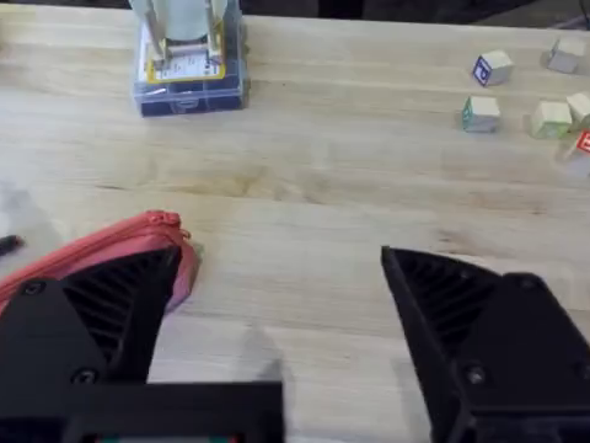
the spot at pixel 253,179 depth from viewpoint: 50 centimetres
depth to the spot at pixel 127,111: 55 centimetres
proximity winner the spot at pixel 524,244 vs the spot at pixel 314,67: the spot at pixel 524,244
the spot at pixel 10,38 camera depth: 63 centimetres
depth to the spot at pixel 141,155: 52 centimetres
